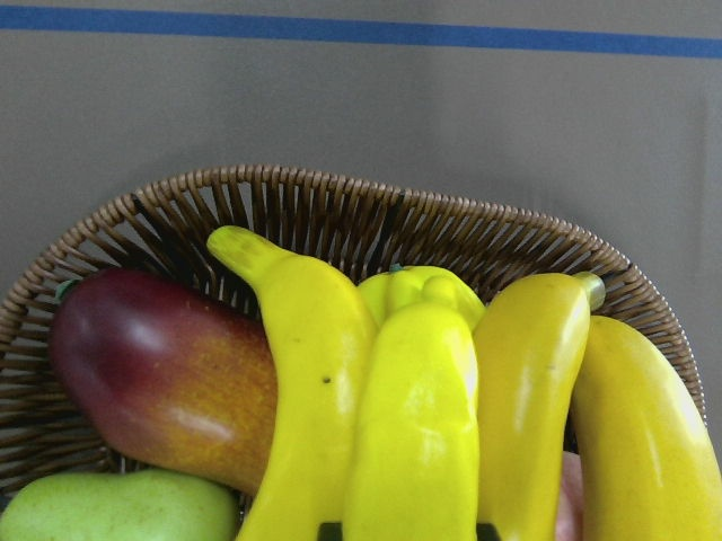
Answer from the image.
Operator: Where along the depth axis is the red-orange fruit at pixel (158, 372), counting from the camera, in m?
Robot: 0.175
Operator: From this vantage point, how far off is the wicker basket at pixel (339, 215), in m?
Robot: 0.218
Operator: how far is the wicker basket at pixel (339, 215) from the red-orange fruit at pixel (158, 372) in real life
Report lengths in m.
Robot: 0.092
